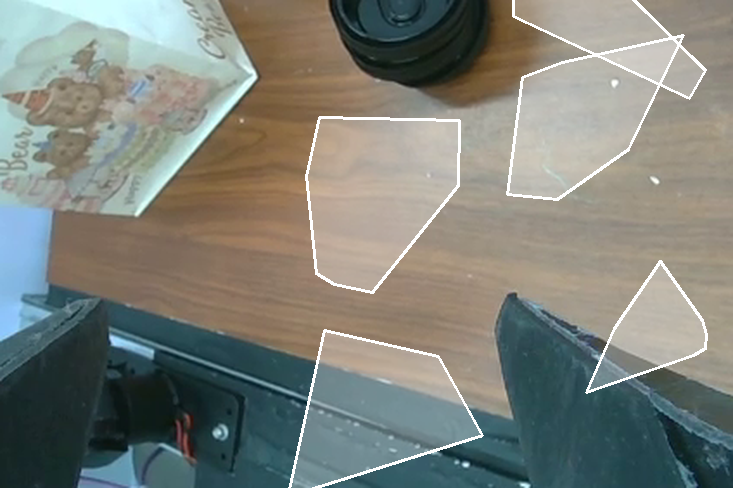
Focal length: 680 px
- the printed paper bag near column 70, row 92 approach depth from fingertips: 33.8 centimeters
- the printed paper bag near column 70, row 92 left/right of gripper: Left
